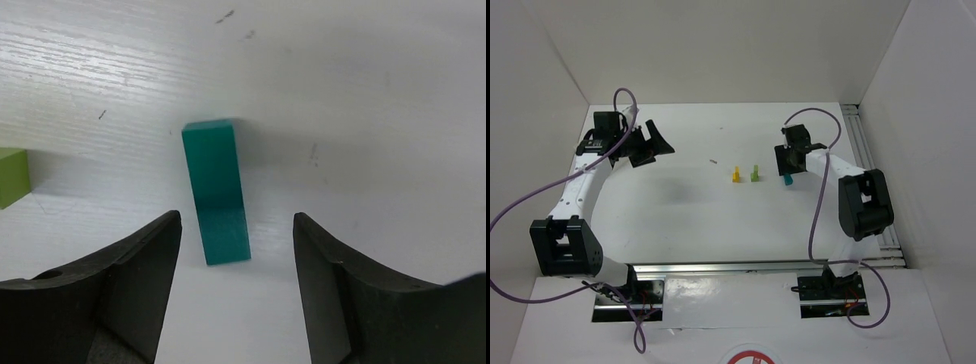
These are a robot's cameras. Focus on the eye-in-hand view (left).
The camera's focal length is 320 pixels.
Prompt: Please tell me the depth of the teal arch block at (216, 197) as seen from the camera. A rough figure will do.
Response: Close to 16 cm.

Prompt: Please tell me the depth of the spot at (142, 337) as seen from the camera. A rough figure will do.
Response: Close to 10 cm.

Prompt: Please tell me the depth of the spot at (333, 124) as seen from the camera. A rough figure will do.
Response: Close to 18 cm.

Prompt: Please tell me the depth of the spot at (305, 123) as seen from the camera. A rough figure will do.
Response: Close to 17 cm.

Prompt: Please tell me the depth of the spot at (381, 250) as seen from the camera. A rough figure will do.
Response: Close to 20 cm.

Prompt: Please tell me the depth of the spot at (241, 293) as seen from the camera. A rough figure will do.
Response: Close to 21 cm.

